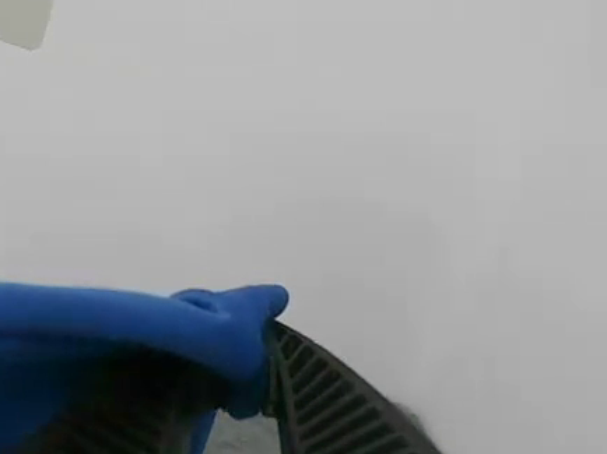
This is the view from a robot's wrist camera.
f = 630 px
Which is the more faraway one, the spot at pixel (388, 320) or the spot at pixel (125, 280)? the spot at pixel (388, 320)
